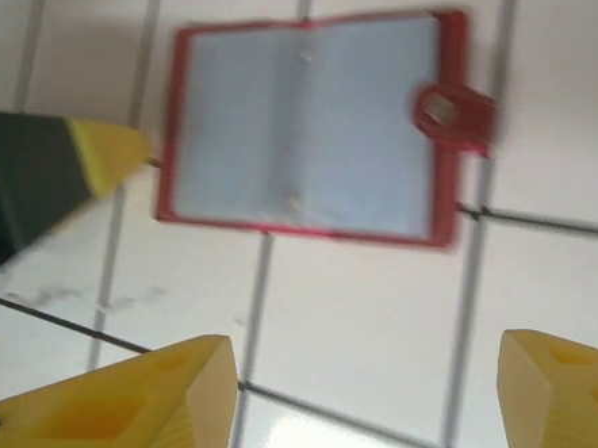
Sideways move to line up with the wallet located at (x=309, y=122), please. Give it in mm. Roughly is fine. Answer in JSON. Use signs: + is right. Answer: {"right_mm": -24}
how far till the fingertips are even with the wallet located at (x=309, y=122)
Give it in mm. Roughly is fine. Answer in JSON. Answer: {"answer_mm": 164}
